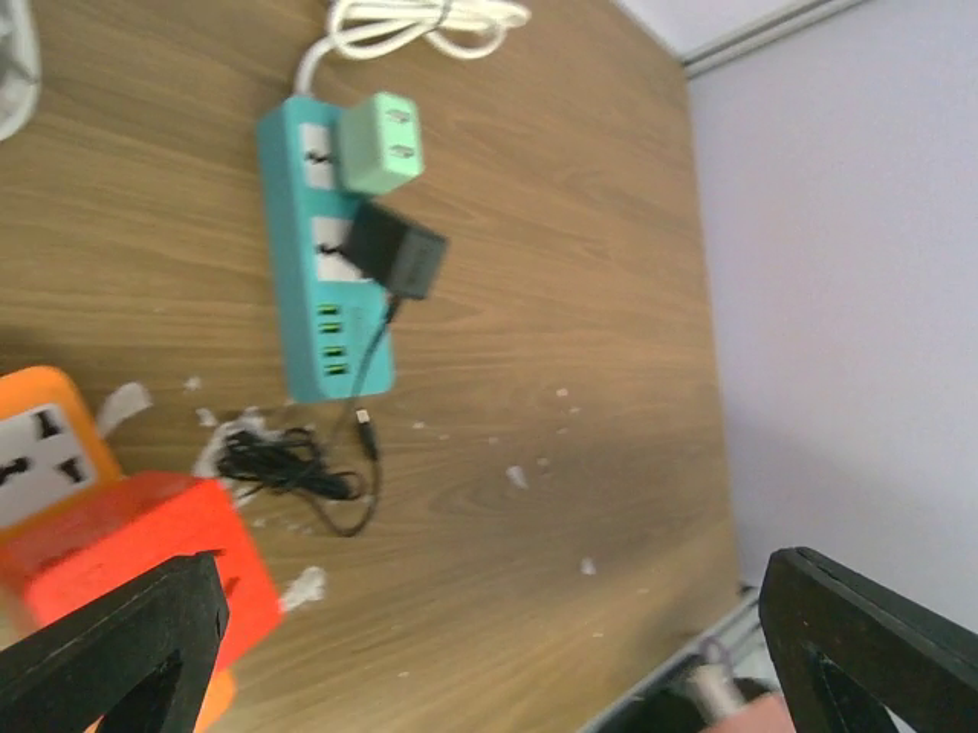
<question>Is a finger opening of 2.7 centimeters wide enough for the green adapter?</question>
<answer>Nope.</answer>
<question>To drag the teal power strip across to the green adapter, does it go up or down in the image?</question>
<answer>up</answer>
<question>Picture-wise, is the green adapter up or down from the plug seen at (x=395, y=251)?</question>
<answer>up</answer>
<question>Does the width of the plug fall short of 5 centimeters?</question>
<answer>Yep.</answer>
